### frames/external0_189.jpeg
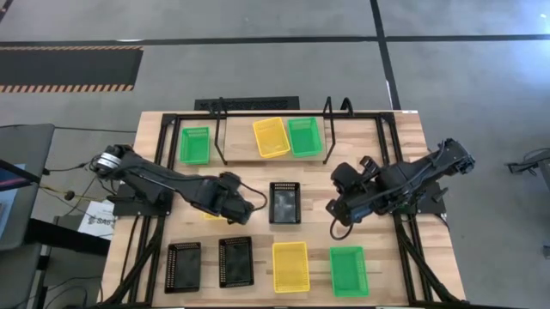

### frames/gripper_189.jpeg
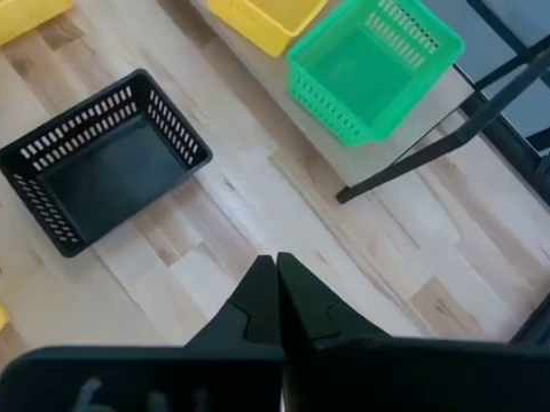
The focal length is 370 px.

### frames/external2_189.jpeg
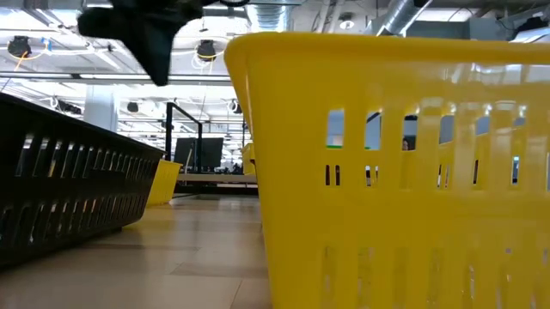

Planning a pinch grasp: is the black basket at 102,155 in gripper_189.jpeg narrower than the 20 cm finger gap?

Yes.

